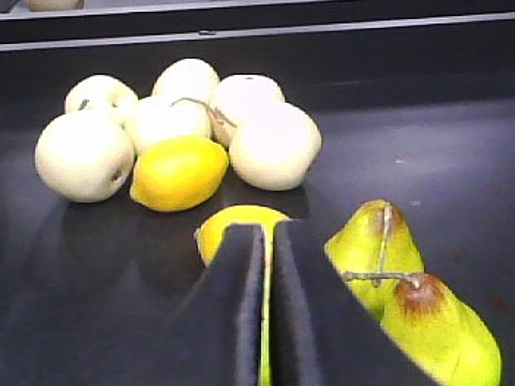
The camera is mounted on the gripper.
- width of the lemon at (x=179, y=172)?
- approximately 2.9 inches
